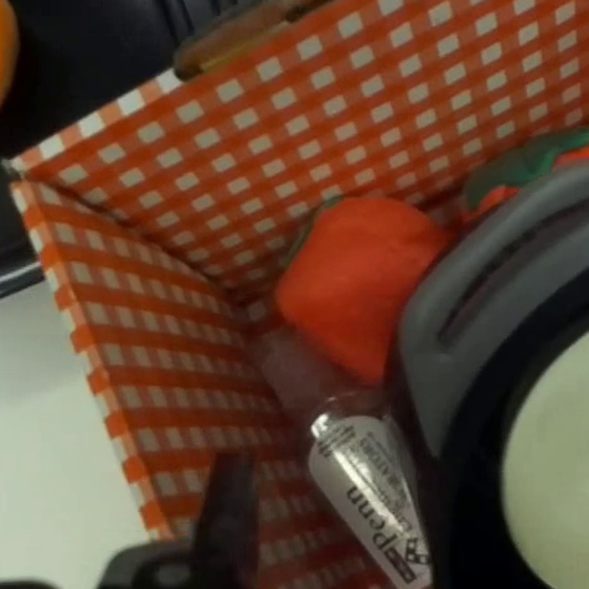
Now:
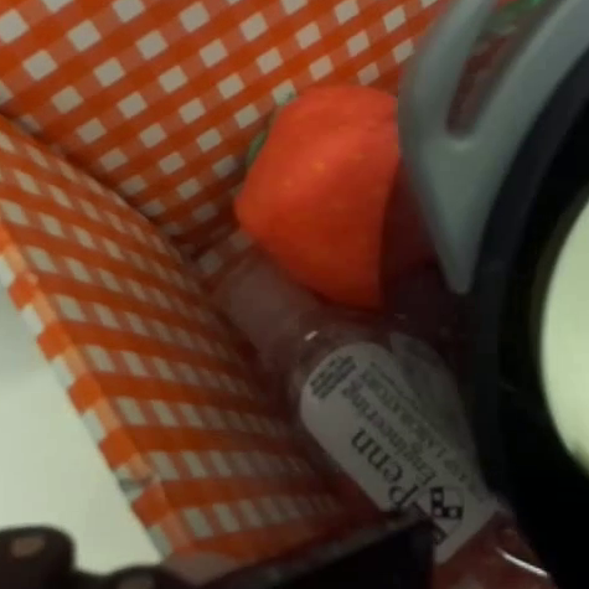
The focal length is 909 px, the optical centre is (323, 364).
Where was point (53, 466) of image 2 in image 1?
[34, 477]
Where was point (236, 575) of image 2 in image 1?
on the gripper
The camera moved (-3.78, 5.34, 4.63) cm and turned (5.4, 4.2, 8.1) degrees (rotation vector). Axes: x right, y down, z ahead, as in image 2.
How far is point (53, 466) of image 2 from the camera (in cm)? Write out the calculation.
Same point in image 1: (34, 477)
Lens distortion: small
With the camera's turn undone = (34, 477) rotated by (-5.4, -4.2, -8.1) degrees = (-21, 616)
Shift in y = 616 - 466 = 150 px
Pixels from centre = 616 - 364 = 252 px
Depth = (focal length * move down - pixels from centre * move ahead) / shift = (909 * 5.34 - 252 * 4.63) / 150 = (4854.06 - 1166.76) / 150 = 3687.3 / 150 = 24.6 cm
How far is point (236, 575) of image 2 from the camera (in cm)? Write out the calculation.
Same point in image 1: it moves with the camera, so can't triangulate
Depth: about 11.5 cm
